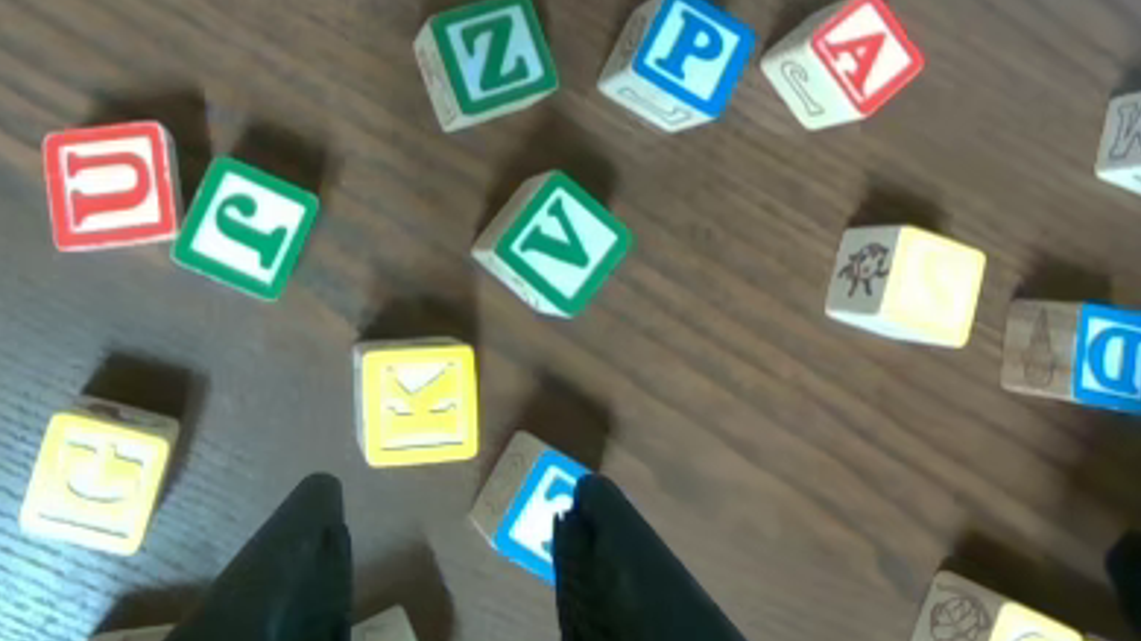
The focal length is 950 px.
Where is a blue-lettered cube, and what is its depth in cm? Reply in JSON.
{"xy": [525, 516], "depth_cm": 25.5}
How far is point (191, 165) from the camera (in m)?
0.276
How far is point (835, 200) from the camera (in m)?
0.311
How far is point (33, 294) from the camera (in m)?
0.266
